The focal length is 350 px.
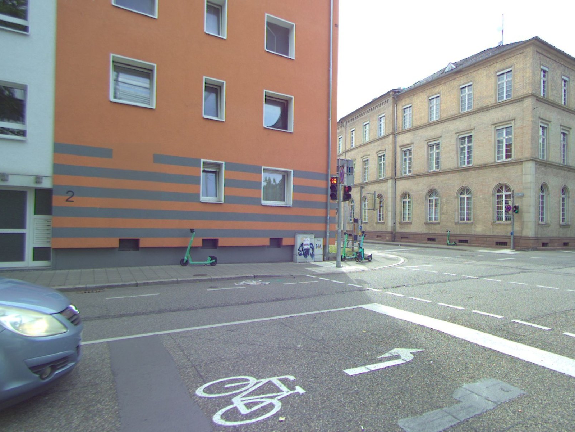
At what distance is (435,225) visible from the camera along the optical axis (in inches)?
1163

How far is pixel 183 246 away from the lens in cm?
1187

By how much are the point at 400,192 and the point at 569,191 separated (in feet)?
42.2

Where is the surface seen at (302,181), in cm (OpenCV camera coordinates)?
(58, -132, 1401)

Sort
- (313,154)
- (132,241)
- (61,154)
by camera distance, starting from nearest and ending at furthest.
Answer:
(61,154) < (132,241) < (313,154)

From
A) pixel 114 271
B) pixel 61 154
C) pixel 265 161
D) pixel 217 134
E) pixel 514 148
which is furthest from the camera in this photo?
pixel 514 148

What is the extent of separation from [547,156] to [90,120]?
2823 cm

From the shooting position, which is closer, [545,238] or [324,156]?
[324,156]

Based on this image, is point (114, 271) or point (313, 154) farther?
point (313, 154)

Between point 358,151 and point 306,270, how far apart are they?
30.2m

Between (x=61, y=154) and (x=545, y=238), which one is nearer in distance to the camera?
(x=61, y=154)

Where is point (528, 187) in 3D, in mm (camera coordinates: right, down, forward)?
(16226, -1846, 23239)

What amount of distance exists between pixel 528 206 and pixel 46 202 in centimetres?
2643

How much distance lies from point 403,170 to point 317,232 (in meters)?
22.1

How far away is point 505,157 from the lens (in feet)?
80.7

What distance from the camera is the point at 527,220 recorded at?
23.2 m

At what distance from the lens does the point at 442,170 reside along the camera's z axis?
95.2 ft

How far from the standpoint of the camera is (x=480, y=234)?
1022 inches

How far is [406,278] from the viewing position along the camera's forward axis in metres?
9.26

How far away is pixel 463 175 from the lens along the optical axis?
89.9ft

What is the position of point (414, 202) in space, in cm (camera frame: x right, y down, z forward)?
(1152, -117, 3163)

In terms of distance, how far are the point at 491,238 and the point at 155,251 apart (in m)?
23.6

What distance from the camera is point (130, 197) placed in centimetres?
1099
